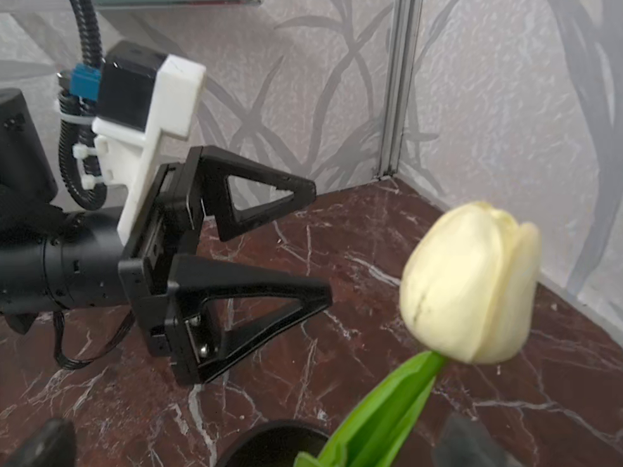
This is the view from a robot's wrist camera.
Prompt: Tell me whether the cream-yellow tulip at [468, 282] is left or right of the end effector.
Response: I'd say right.

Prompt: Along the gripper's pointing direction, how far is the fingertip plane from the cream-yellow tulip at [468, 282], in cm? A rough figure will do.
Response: 3 cm from the fingertips.

